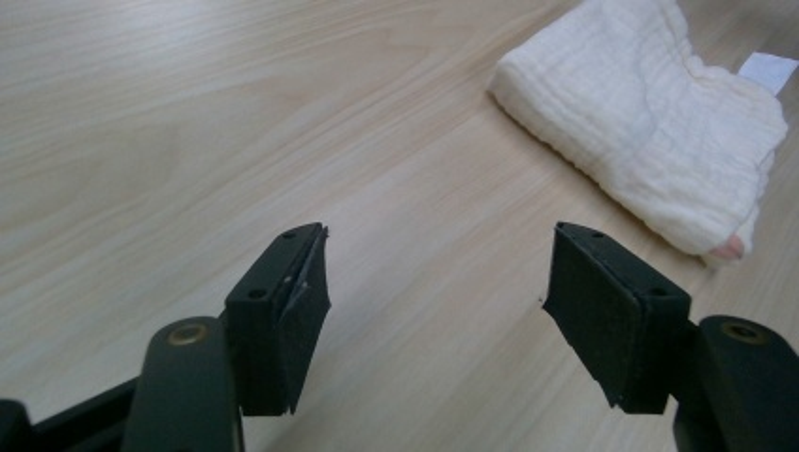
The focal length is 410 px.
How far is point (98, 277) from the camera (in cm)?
13.2
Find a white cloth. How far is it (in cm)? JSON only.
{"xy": [664, 125], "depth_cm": 21.7}
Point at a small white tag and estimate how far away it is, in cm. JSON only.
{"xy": [767, 70], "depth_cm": 30.9}
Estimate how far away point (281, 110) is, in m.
0.18
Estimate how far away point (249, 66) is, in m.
0.19
